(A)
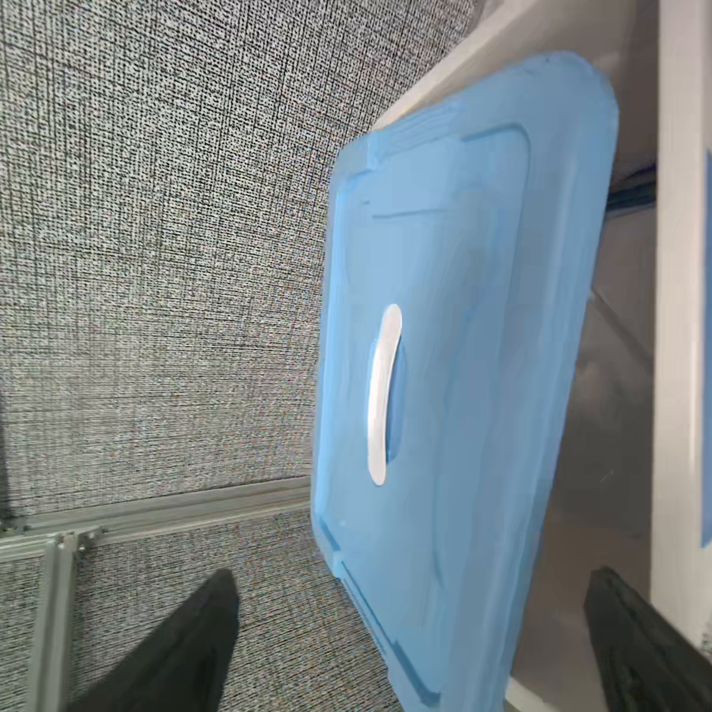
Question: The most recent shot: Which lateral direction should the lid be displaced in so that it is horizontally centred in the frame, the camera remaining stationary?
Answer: left

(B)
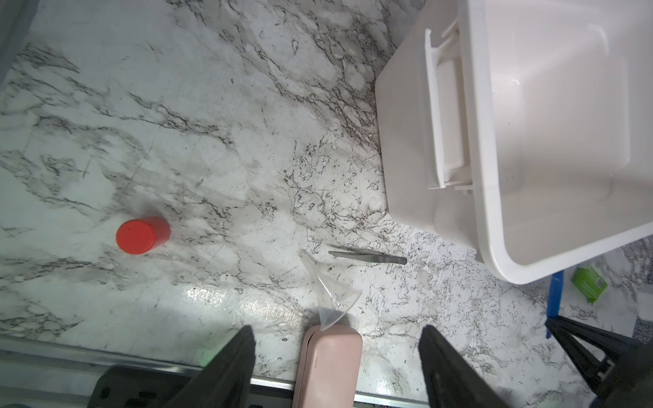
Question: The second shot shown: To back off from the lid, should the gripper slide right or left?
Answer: right

